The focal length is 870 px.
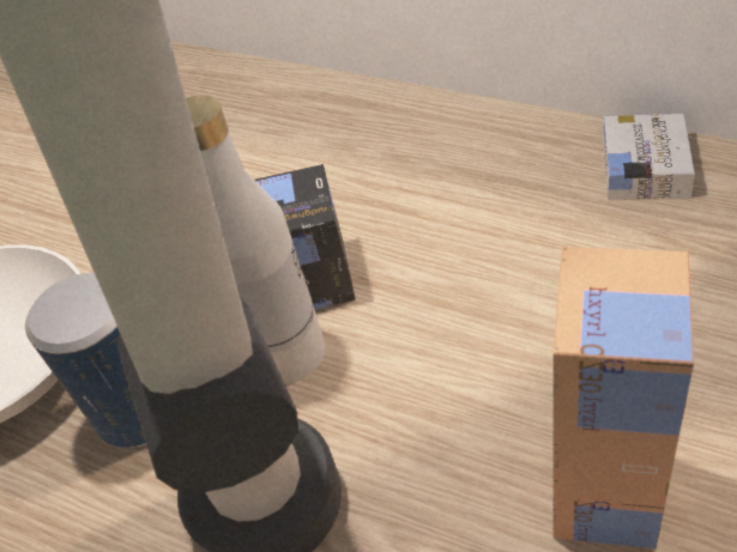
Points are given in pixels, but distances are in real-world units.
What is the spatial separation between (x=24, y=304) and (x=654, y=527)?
20.55 inches

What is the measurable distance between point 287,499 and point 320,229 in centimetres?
19.4

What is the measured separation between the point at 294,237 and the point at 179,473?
0.732 feet

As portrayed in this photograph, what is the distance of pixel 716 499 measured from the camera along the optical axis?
537 mm

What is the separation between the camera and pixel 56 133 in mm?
330

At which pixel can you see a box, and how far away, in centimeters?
(618, 390), 40.6 centimeters

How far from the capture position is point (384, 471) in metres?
0.590

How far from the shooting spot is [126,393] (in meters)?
0.590

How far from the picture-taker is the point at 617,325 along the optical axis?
1.309 feet

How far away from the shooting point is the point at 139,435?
0.623 metres

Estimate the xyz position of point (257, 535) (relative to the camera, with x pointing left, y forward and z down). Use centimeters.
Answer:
(6.7, 53.6, 15.8)

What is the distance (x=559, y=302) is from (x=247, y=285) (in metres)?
0.230

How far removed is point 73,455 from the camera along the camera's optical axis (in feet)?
2.102

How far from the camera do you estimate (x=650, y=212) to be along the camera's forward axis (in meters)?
0.708

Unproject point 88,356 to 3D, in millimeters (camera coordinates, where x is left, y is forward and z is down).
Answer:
(173, 554, 50)
